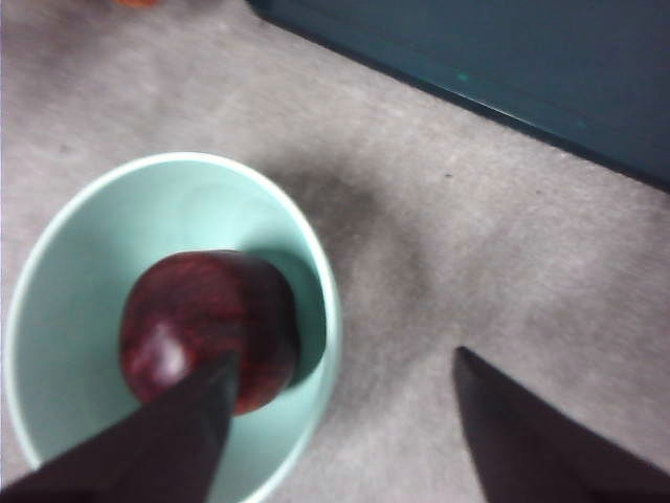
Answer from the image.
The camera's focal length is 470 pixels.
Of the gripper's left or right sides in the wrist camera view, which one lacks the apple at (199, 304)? right
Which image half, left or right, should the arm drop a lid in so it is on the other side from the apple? right
